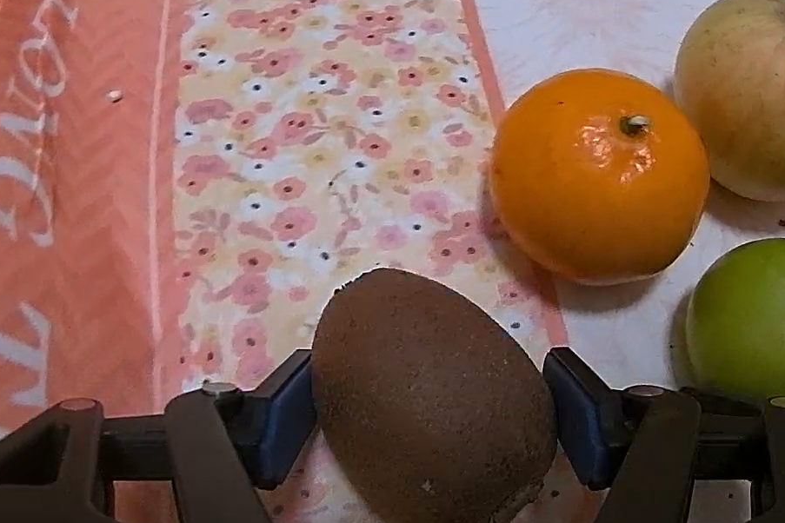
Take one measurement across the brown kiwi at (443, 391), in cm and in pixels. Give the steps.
Real span: about 4.8 cm
Edges: (339, 462), (516, 343)
Apparent span = sqrt((516 - 339)^2 + (462 - 343)^2) = 213 px
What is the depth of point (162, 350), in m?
0.16
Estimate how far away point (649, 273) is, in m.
0.17
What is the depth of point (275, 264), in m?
0.18
